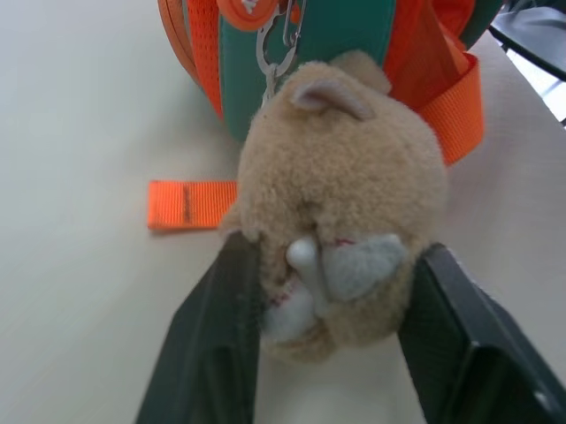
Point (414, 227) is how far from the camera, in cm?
7.5 cm.
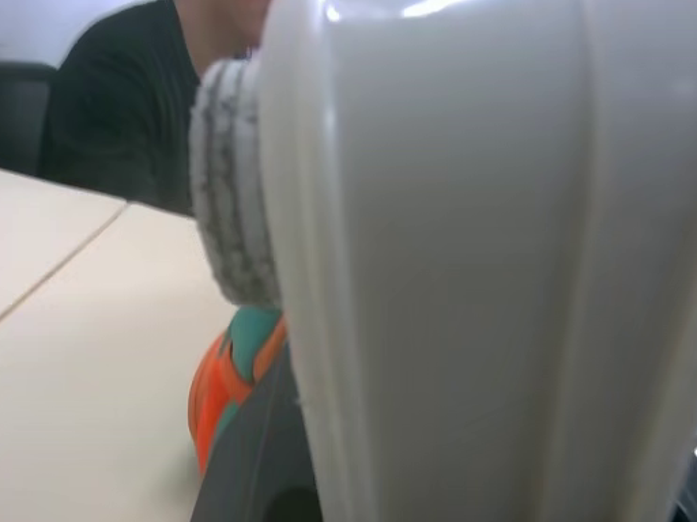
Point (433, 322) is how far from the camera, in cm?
5.6 cm.
